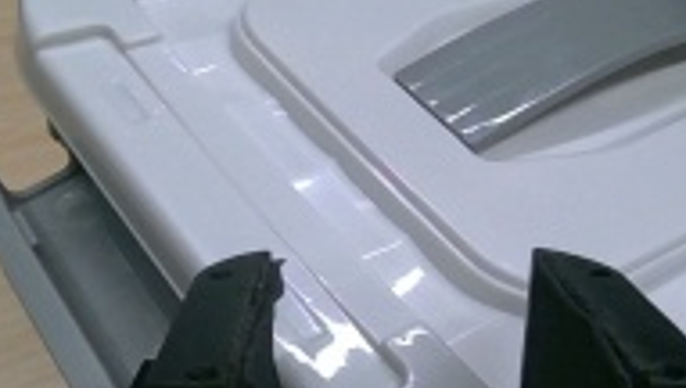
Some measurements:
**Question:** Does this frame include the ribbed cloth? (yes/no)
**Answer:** no

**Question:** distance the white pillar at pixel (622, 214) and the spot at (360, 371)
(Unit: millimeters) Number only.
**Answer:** not in this picture

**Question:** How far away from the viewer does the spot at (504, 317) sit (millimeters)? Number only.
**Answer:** 140

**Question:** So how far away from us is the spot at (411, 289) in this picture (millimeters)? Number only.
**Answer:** 138

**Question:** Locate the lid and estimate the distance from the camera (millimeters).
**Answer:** (580, 102), 190 mm

